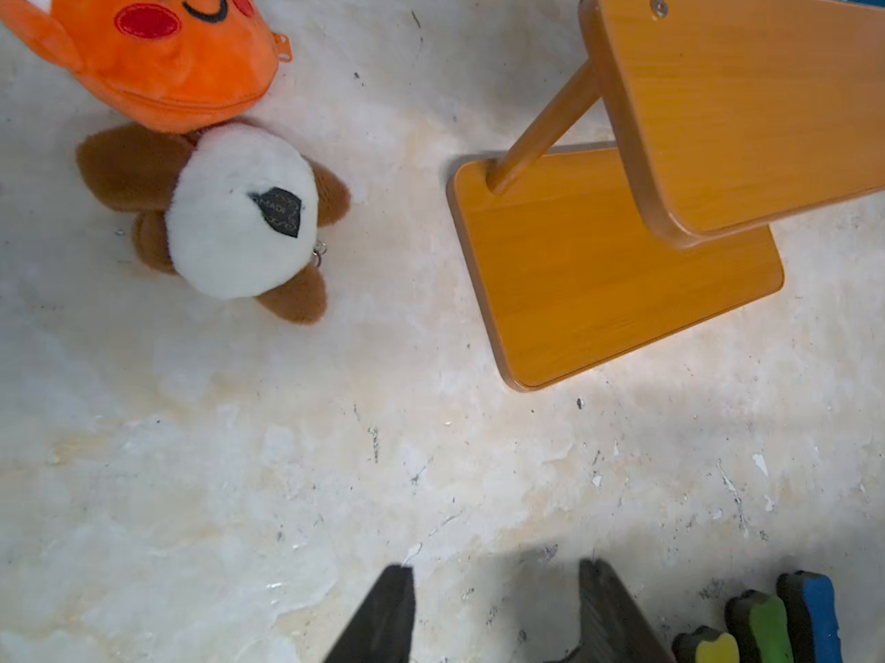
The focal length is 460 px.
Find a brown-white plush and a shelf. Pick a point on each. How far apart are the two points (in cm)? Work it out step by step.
Brown-white plush: at (232, 218), depth: about 19.0 cm
Shelf: at (773, 102), depth: about 19.2 cm
Difference in the image plane: about 23.1 cm
Depth difference = 19.2 - 19.0 = 0.2 cm
Straight-line distance = sqrt(difference in the image plane^2 + depth difference^2) = sqrt(23.1^2 + 0.2^2) = 23.1 cm
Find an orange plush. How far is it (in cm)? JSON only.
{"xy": [152, 18], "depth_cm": 17.0}
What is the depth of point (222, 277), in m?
0.19
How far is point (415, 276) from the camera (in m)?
0.26
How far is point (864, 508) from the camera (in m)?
0.42
